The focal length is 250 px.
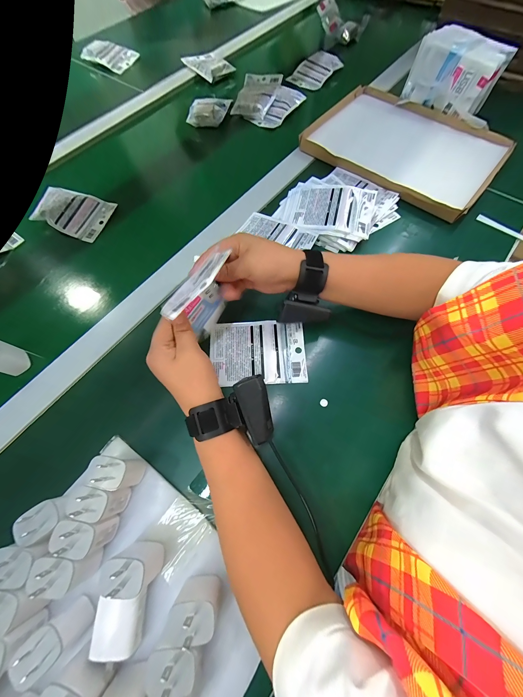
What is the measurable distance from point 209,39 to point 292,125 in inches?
27.85

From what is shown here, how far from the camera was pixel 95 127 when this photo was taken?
0.713 metres

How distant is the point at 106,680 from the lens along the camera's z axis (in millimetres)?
221

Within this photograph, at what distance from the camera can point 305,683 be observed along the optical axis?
16.0 cm

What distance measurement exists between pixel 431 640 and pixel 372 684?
0.044 m

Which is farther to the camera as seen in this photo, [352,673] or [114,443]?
[114,443]

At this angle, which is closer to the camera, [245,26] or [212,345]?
[212,345]

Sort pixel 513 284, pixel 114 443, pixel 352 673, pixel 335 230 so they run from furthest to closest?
pixel 335 230, pixel 114 443, pixel 513 284, pixel 352 673

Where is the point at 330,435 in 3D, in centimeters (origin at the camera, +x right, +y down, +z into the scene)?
(9.0, 11.4, 32.3)

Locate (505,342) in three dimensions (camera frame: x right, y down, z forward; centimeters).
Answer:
(21.2, -0.6, 21.4)

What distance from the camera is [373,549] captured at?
218 millimetres

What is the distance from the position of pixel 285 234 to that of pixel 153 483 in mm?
417

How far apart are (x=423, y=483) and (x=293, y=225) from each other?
0.403 metres

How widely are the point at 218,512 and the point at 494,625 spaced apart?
19.6 cm

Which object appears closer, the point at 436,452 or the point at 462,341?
the point at 436,452

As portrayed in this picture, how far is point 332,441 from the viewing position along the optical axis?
319mm

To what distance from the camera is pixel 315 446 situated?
314mm

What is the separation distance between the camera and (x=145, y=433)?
32.2 centimetres

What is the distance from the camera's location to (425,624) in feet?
0.483

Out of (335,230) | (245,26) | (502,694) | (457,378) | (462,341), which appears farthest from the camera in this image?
(245,26)

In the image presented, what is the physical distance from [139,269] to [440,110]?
1.405 meters

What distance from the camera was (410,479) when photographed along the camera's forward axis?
24.0cm

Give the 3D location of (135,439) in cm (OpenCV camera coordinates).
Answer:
(-16.3, 11.8, 31.8)
